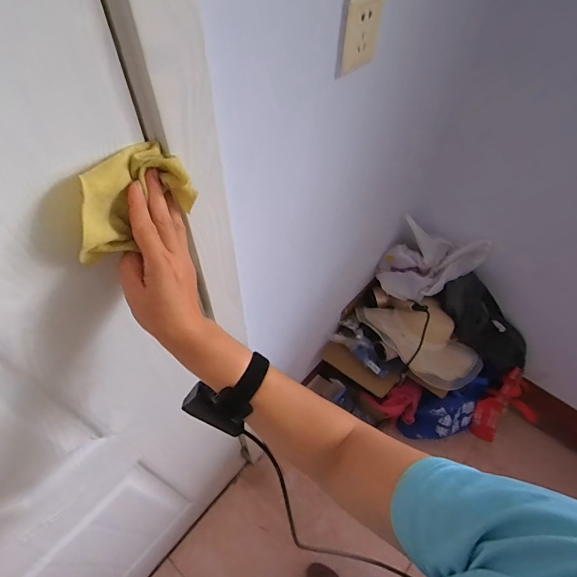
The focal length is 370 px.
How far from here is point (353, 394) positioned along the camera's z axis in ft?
4.364

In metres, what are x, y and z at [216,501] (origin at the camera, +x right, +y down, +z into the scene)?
(-0.237, 0.696, 1.206)

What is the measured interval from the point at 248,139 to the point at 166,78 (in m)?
0.892

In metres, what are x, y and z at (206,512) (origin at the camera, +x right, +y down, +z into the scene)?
(-0.266, 0.725, 1.194)

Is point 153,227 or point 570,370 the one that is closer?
point 153,227

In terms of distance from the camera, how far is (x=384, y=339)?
3.691 feet

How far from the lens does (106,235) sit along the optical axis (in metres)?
0.320

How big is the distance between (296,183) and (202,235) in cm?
82.7

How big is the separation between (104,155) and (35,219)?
0.076m

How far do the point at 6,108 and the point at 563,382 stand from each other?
5.059 feet

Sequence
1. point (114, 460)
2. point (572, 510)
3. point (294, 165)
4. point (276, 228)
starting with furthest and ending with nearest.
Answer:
point (276, 228)
point (294, 165)
point (114, 460)
point (572, 510)

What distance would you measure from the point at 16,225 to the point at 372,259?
3.514ft

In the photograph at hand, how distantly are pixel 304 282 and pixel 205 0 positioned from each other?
84.0cm

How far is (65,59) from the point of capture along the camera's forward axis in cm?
26.0

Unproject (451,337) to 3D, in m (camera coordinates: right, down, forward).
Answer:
(0.529, 0.159, 1.198)

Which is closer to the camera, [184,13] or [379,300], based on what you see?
[184,13]

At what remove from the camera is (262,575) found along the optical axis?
1140mm

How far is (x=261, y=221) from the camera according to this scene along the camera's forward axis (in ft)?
4.194

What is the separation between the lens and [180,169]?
13.31 inches

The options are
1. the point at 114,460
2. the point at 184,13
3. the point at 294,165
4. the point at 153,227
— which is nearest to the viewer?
the point at 184,13

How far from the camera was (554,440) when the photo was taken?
1.294 metres

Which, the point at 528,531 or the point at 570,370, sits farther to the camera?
the point at 570,370

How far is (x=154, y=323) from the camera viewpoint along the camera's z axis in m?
0.348
